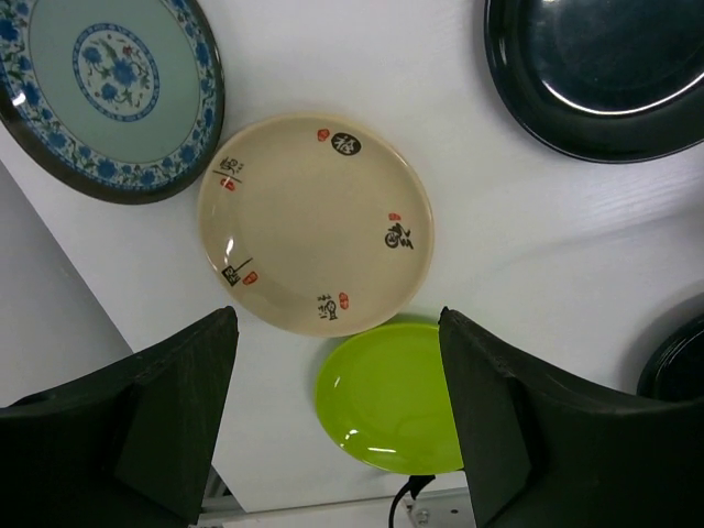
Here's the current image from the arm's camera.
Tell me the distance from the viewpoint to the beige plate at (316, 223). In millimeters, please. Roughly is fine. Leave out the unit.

284

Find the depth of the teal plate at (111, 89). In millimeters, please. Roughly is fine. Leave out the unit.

261

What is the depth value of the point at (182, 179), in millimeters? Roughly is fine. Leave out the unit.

272

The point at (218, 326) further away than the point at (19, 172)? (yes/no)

no

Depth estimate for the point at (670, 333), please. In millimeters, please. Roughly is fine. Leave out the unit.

289

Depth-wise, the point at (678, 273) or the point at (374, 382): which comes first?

point at (678, 273)

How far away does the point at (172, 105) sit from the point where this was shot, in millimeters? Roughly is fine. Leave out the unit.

260

